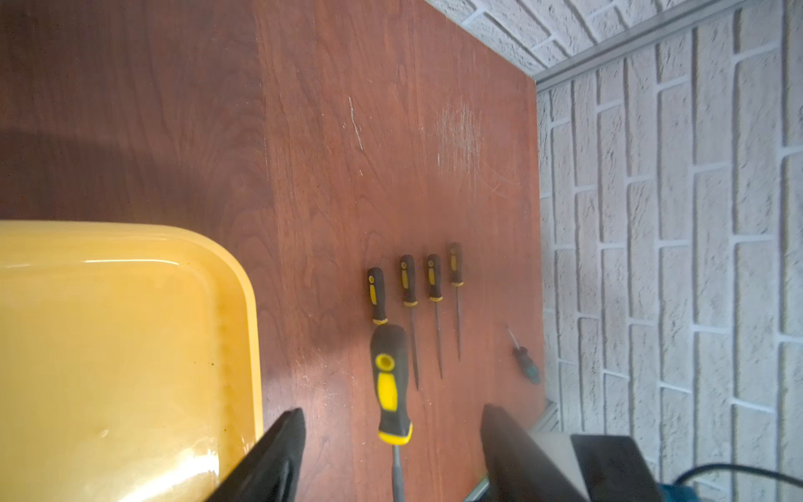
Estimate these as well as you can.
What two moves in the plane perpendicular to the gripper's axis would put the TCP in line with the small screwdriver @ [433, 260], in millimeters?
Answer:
Right: 51 mm / down: 89 mm
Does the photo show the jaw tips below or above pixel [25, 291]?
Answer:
Below
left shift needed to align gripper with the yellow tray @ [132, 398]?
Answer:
Yes
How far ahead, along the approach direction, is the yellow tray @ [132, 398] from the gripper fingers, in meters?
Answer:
0.070 m
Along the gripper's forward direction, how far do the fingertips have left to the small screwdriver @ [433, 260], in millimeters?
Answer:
276 mm
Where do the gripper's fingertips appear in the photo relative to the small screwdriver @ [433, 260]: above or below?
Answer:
Below
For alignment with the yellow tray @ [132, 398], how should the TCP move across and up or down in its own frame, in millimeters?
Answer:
Left: 184 mm / down: 83 mm
